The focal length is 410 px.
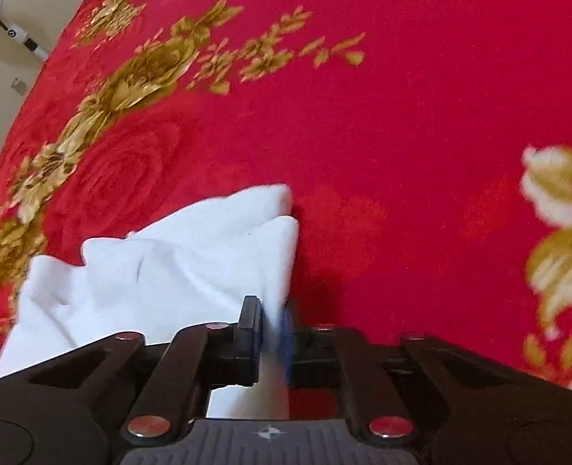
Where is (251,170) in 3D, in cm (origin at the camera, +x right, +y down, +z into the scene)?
(-2.4, -4.4, 29.4)

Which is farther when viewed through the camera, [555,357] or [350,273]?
[350,273]

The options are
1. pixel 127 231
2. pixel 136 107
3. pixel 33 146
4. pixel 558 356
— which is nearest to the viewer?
pixel 558 356

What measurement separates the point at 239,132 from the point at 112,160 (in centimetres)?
18.1

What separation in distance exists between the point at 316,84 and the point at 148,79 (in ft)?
0.916

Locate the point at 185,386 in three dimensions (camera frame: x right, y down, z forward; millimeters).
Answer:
(-18, 29, 70)

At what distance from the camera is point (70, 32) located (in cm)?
99.7

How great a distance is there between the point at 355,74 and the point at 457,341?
20.7 centimetres

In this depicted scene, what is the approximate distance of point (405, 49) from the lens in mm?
278

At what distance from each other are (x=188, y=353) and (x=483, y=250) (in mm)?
157

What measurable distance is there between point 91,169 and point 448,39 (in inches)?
15.61

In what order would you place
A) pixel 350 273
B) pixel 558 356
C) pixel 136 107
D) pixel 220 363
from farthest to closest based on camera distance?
pixel 136 107
pixel 350 273
pixel 558 356
pixel 220 363

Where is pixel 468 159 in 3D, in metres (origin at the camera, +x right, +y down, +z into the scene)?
(0.103, -0.040, 0.213)

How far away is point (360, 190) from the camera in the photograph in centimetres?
24.0

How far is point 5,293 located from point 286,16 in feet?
1.535

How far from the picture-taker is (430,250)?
0.201m

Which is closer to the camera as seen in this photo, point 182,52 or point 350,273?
point 350,273

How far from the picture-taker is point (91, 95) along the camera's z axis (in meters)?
0.579

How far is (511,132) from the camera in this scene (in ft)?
0.675

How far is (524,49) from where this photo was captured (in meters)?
0.225

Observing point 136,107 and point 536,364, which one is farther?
point 136,107

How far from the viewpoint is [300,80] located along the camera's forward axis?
31.9 centimetres

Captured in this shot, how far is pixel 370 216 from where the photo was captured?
22.8 cm
